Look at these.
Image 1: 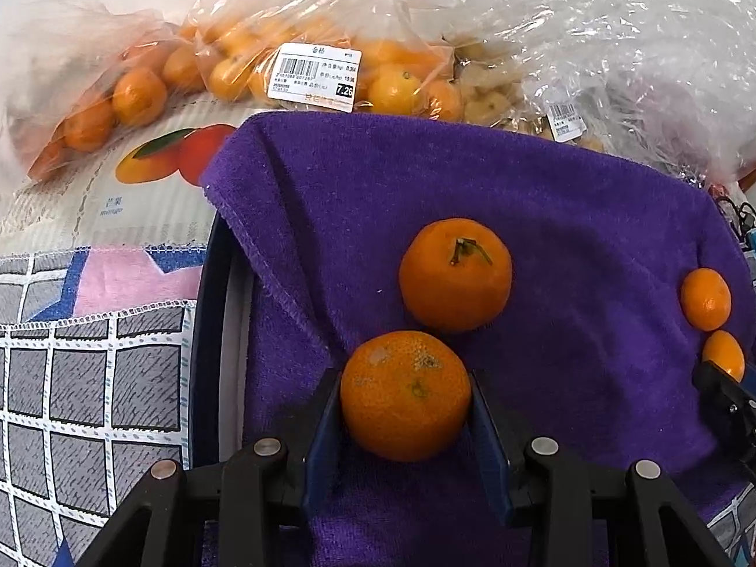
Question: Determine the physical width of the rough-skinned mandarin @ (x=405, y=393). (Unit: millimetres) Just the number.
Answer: 39

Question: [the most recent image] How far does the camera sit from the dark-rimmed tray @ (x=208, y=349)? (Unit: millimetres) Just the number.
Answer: 101

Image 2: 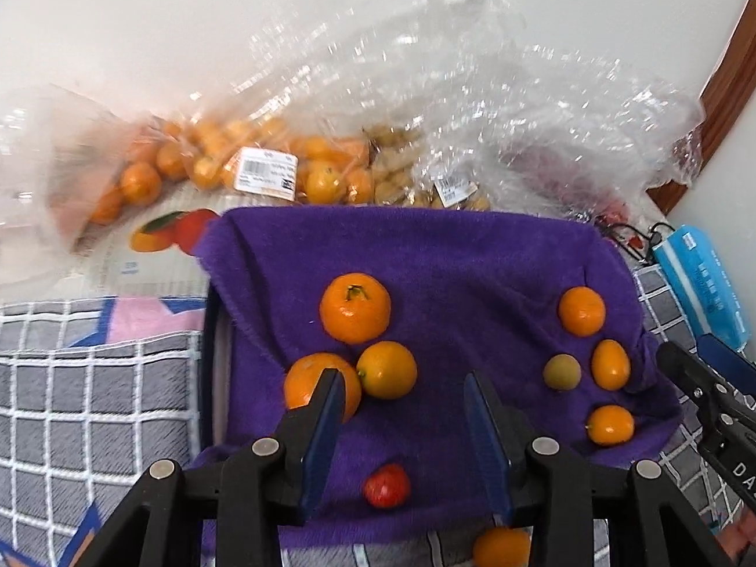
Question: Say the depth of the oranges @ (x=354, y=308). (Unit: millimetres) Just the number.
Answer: 200

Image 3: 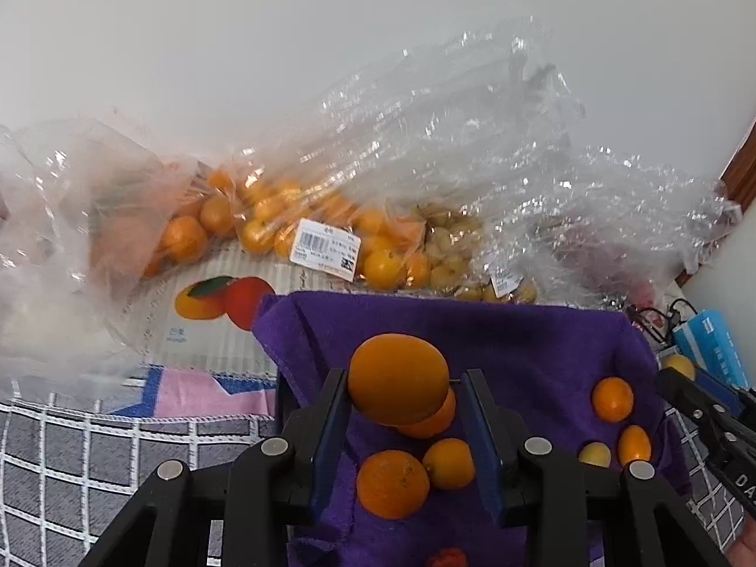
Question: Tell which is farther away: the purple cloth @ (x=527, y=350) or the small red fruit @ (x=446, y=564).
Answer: purple cloth

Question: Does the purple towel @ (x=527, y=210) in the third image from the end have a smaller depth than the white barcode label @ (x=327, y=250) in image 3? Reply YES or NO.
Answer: YES

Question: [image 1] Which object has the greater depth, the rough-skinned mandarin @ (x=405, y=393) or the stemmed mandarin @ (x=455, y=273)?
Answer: stemmed mandarin

